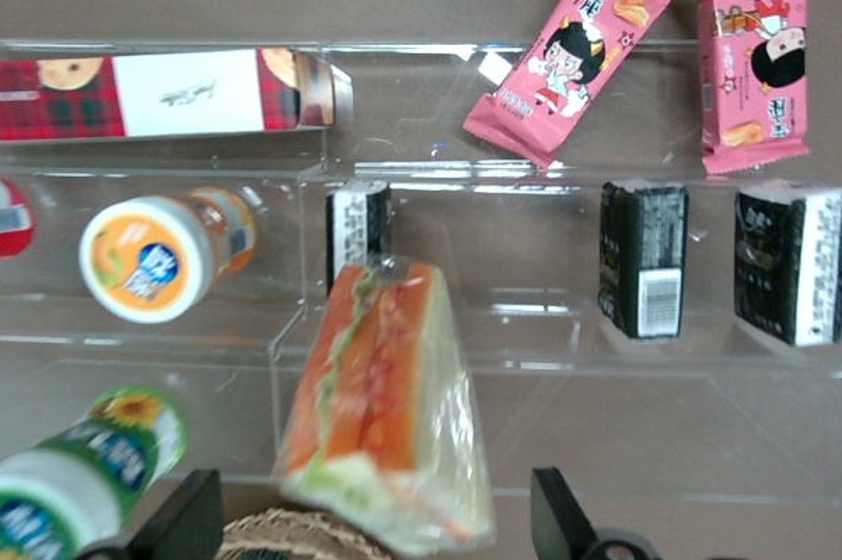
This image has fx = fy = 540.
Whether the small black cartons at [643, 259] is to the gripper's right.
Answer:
yes
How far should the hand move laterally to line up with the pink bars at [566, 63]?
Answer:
For the pink bars at [566, 63]: 3.7 inches to the right.
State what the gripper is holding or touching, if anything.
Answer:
Nothing that can be clearly seen
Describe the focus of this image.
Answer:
The image is somewhat soft and blurry, so small print is hard to read.
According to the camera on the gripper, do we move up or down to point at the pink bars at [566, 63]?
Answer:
Head up to aim at the pink bars at [566, 63].
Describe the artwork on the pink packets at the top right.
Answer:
They show a cartoon character with black hair, along with pictures of snacks.
